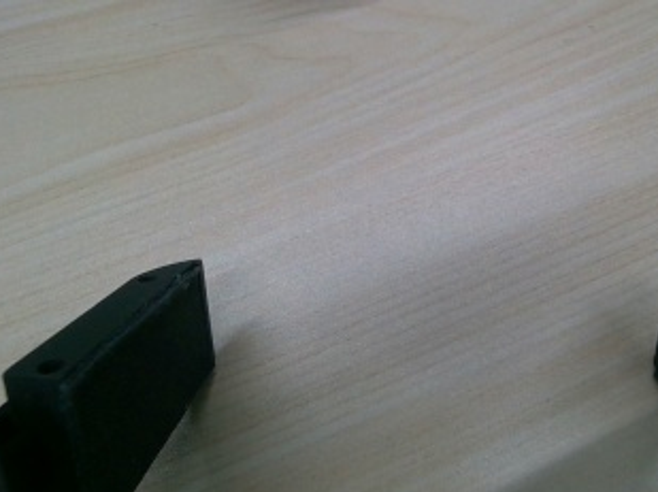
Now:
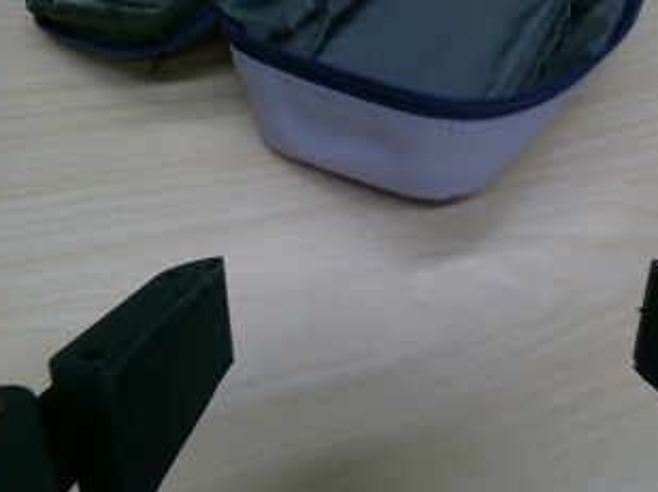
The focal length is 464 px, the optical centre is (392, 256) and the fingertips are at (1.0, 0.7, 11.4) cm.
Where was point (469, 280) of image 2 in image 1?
[338, 29]
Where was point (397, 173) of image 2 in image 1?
out of view
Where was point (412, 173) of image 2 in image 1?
out of view
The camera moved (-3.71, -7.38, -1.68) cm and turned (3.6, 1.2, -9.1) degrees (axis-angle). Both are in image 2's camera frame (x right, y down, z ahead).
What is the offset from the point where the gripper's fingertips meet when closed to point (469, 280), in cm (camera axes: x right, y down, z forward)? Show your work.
Same point in image 1: (338, 29)
Lens distortion: small
Without the rotation = (338, 29) rotated by (-3.6, -1.2, 9.1) degrees = (363, 57)
Shift in y = 57 − 280 = -223 px
Pixels from centre = 57 − 256 = -199 px
Depth = (focal length × move down − pixels from centre × move ahead) ÷ shift = (464 × (-7.38) − (-199) × (-1.68)) ÷ (-223) = (-3424.32 − 334.32) ÷ (-223) = -3758.64 ÷ (-223) = 16.9 cm
Right of the camera = (x − centre x) × depth ÷ focal length = (469 − 392) × 16.9 ÷ 464 = 2.8 cm
Down from the camera = (y − centre y) × depth ÷ focal length = (280 − 256) × 16.9 ÷ 464 = 0.9 cm
Offset = (right, down, depth) − fingertips = (2.8, 0.9, 16.9) − (1.0, 0.7, 11.4) = (1.8, 0.2, 5.5) cm
Between the fingers? no
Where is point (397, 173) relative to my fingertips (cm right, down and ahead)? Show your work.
Same point in image 1: out of view, so can't triangulate
Estimated depth ≈ 15.7 cm
Right of the camera = (x − centre x) × depth ÷ focal length = (397 − 392) × 15.7 ÷ 464 = 0.2 cm
Down from the camera = (y − centre y) × depth ÷ focal length = (173 − 256) × 15.7 ÷ 464 = -2.8 cm
Offset = (right, down, depth) − fingertips = (0.2, -2.8, 15.7) − (1.0, 0.7, 11.4) = (-0.8, -3.5, 4.3) cm
Between the fingers? no
